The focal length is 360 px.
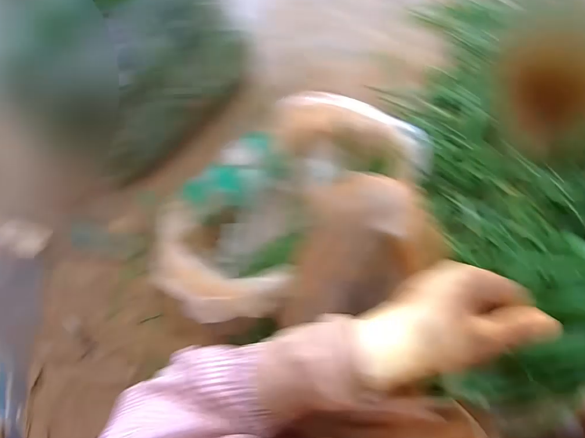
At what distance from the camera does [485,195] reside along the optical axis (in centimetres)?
67.8

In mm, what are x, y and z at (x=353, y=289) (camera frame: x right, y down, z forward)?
(61, 70, 350)

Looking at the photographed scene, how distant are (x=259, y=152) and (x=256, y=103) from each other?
165 mm

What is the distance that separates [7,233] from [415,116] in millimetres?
1358

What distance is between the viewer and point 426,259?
318mm

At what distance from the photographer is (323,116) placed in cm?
81.9

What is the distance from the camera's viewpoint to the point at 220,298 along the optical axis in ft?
2.064

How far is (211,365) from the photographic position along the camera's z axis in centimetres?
28.0

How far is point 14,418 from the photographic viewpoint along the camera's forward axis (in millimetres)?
767

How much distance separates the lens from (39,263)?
903 millimetres

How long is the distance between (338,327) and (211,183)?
611mm

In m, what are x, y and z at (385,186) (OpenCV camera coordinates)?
(0.095, -0.033, 0.356)

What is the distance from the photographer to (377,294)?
33.4 centimetres

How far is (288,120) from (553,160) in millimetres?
637

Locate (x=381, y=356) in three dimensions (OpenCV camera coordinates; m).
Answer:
(0.061, 0.094, 0.226)

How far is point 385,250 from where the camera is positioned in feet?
1.069

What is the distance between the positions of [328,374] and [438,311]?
89mm
